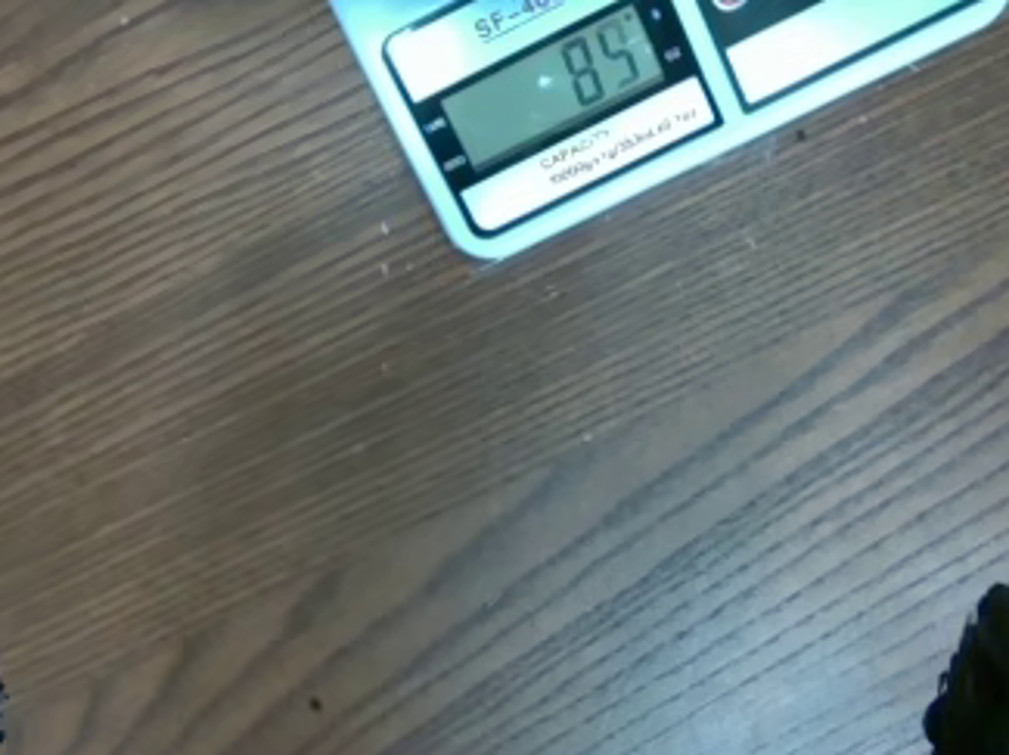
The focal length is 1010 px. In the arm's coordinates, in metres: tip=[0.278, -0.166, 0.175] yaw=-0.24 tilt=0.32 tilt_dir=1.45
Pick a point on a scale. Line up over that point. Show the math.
Scale: at (588, 51)
Where the gripper would land: (507, 333)
Offset right in the picture ≈ 0.019 m
Offset up in the picture ≈ 0.075 m
Picture right, in the arm's axes = (cos(yaw), sin(yaw)) = (cos(-0.24), sin(-0.24)) = (0.971, -0.238)
Picture up, in the arm's axes = (-sin(yaw), cos(yaw)) = (0.238, 0.971)
Move = offset right × picture right + offset up × picture up = 0.019 × (0.971, -0.238) + 0.075 × (0.238, 0.971) = (0.036, 0.068) m
Target = tip + move = (0.278, -0.166) + (0.036, 0.068) = (0.314, -0.098) m
Length of the move = √(0.036² + 0.068²) = 0.077 m
Already lined up (within 0.02 m)? 0.077 ≥ 0.02, so no
